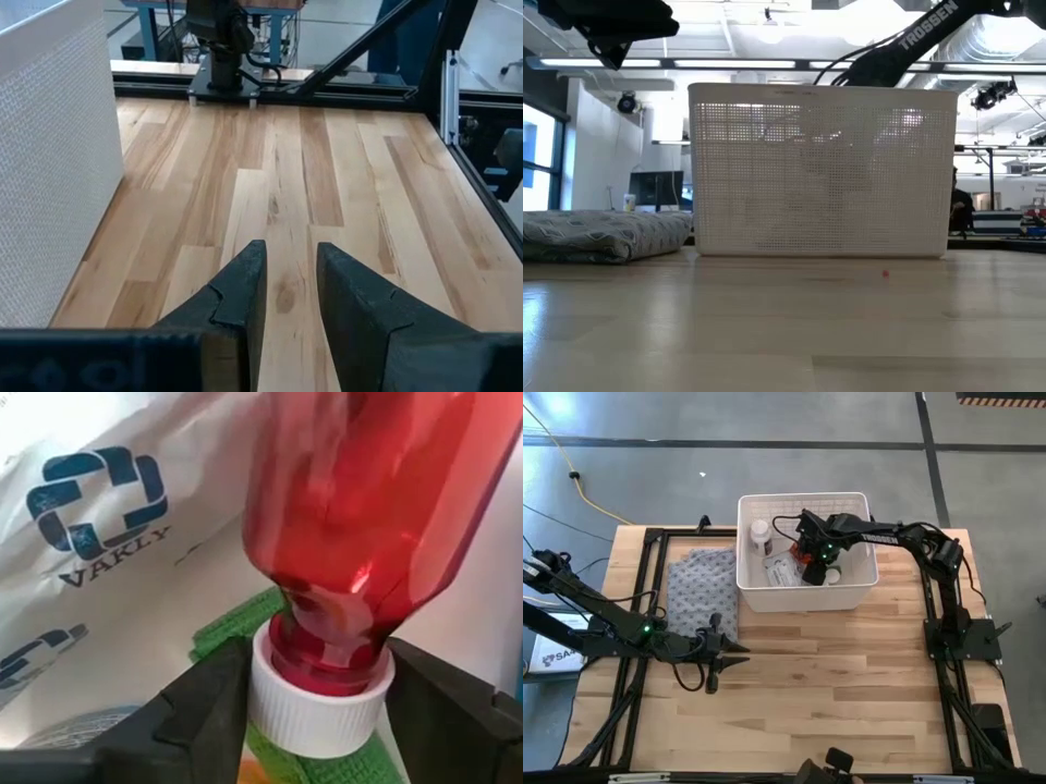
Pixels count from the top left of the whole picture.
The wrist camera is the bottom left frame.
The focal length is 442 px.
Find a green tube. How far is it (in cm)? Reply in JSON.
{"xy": [303, 768], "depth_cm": 11.3}
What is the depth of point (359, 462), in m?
0.064
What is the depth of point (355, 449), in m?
0.064
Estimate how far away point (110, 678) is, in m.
0.141
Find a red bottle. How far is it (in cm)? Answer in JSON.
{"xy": [393, 481], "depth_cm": 6.3}
